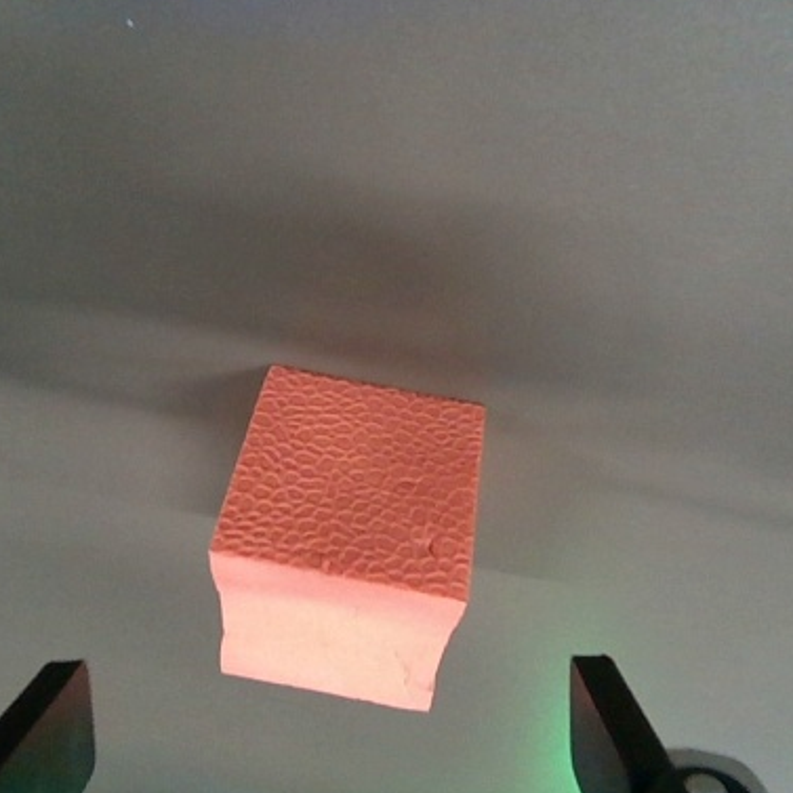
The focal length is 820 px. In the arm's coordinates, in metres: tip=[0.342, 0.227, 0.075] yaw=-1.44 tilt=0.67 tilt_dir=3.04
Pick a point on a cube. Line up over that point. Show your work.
Cube: at (348, 529)
Going straight down, the gripper lands at: (369, 505)
Error right in the picture ≈ -0.004 m
Error up in the picture ≈ -0.003 m
Picture right, in the arm's axes = (cos(yaw), sin(yaw)) = (cos(-1.44), sin(-1.44)) = (0.130, -0.991)
Picture up, in the arm's axes = (-sin(yaw), cos(yaw)) = (0.991, 0.130)
Move = error right * picture right + error up * picture up = -0.004 * (0.130, -0.991) + (-0.003) * (0.991, 0.130) = (-0.003, 0.004) m
Target = tip + move = (0.342, 0.227) + (-0.003, 0.004) = (0.339, 0.231) m
Length of the move = sqrt((-0.003)^2 + 0.004^2) = 0.005 m
Lined up before moving (within 0.02 m)? 0.005 < 0.02, so yes
